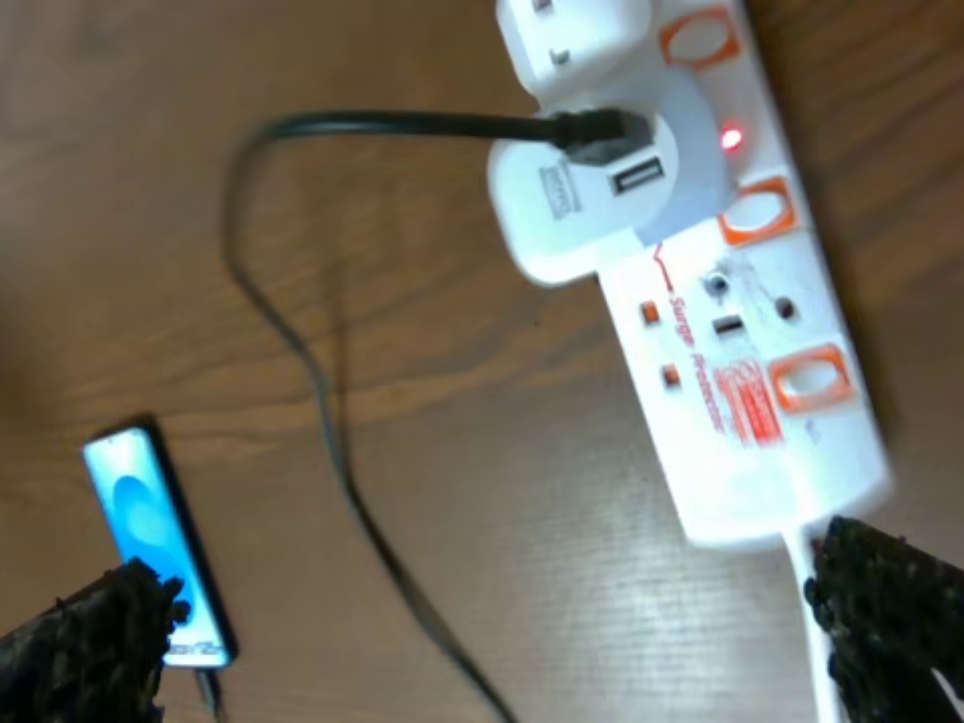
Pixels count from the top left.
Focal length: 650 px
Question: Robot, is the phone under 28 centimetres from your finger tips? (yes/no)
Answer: no

